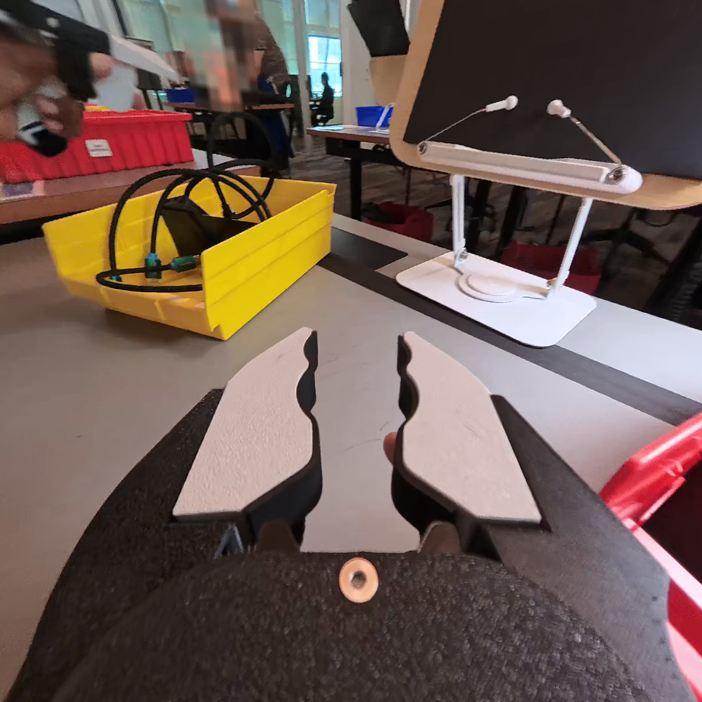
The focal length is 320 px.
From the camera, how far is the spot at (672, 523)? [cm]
Estimated at 17.9 centimeters.
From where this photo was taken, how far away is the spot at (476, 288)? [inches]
The camera is 16.6 inches from the spot at (476, 288).
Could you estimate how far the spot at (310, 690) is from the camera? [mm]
Roughly 39 millimeters from the viewpoint.
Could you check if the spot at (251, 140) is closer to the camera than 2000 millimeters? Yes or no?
no
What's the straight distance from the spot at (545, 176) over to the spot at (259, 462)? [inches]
Roughly 13.5 inches in a straight line.
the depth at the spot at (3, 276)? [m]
Roughly 0.489 meters from the viewpoint.
